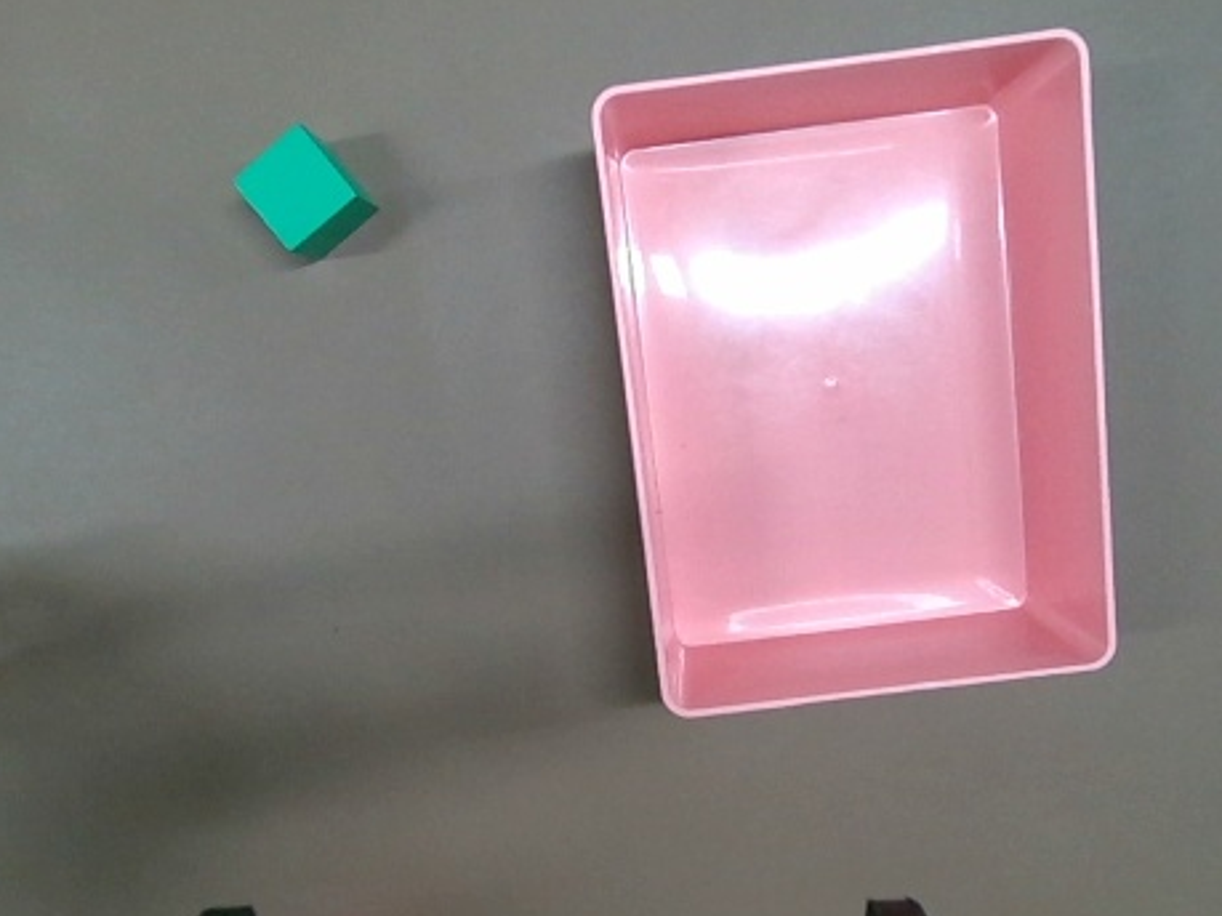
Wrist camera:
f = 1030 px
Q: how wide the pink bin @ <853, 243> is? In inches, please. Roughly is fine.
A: 10 inches.
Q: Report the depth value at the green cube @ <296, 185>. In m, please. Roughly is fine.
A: 0.55 metres.
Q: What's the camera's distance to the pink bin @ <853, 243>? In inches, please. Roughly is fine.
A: 24 inches.
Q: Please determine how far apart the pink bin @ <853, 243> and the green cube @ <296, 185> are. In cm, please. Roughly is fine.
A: 31 centimetres.
